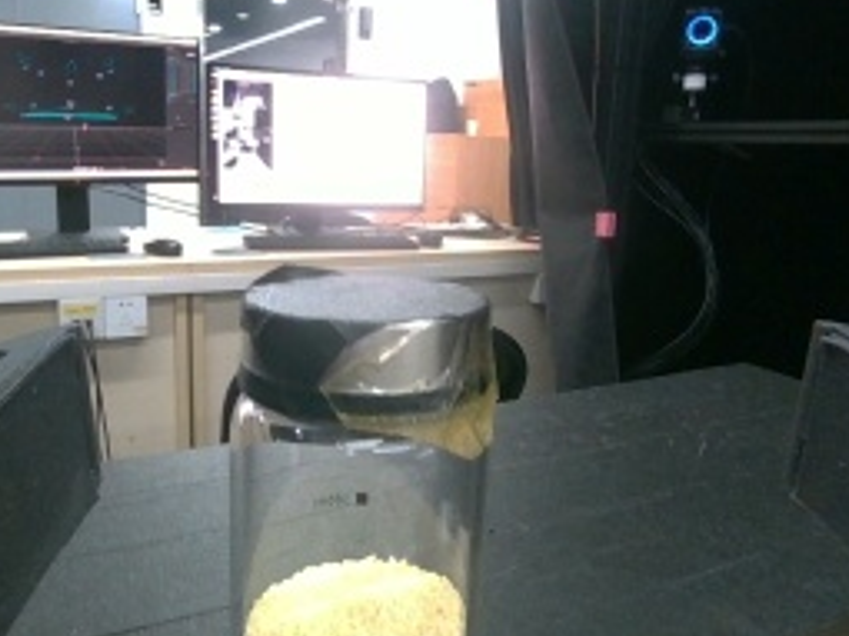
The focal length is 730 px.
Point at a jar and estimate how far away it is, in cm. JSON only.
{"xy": [361, 417], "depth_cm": 13.7}
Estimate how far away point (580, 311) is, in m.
1.54
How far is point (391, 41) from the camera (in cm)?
496.0
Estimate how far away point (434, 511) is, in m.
0.14
